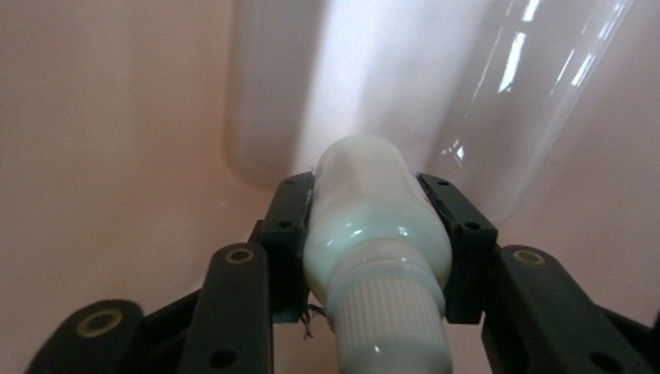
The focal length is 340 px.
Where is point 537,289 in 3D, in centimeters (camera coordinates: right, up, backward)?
(3.8, -1.9, -6.1)

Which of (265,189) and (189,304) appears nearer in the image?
(189,304)

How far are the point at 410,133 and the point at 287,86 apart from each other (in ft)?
0.188

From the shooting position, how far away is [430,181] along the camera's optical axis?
0.097 m

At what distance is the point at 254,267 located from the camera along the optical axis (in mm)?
68

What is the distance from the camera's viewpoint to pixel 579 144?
14.4 centimetres

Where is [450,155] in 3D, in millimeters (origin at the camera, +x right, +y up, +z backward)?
(55, 14, -154)

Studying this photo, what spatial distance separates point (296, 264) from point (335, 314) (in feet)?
0.057

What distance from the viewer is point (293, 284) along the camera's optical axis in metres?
0.078

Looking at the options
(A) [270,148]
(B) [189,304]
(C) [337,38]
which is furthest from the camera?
(A) [270,148]

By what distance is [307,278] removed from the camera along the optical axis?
76 millimetres

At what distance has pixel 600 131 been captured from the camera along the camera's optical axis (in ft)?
0.459

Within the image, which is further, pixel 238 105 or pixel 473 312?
pixel 238 105

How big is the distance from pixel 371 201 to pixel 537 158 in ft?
0.385

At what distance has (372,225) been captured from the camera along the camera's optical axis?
0.230 feet

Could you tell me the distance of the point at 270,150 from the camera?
15.8 centimetres

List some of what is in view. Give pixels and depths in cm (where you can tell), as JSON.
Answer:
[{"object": "box", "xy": [100, 123]}, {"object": "small white bottle", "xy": [372, 214], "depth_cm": 7.0}]

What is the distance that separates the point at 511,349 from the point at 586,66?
4.86 inches
